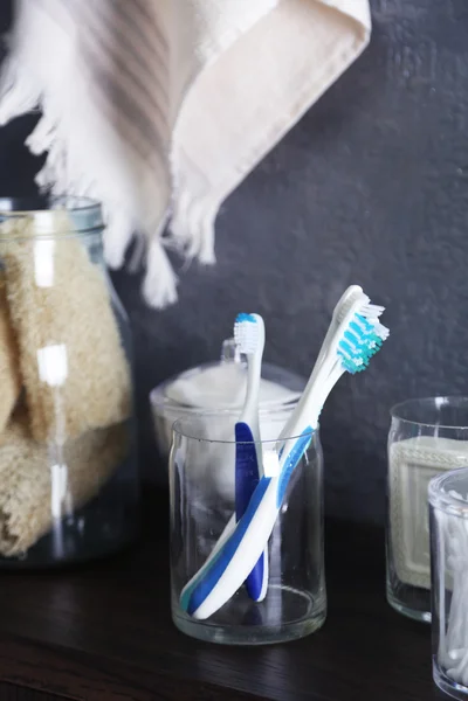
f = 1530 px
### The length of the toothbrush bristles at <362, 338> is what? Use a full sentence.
From one end to the other, the toothbrush bristles at <362, 338> are roughly 34 millimetres.

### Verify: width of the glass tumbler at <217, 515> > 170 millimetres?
Nope

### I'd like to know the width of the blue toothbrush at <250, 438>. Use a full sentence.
Side to side, the width of the blue toothbrush at <250, 438> is about 10 millimetres.

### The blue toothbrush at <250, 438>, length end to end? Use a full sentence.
The estimated length of the blue toothbrush at <250, 438> is 141 millimetres.

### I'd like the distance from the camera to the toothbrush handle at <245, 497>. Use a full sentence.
The distance between the camera and the toothbrush handle at <245, 497> comes out to 738 millimetres.

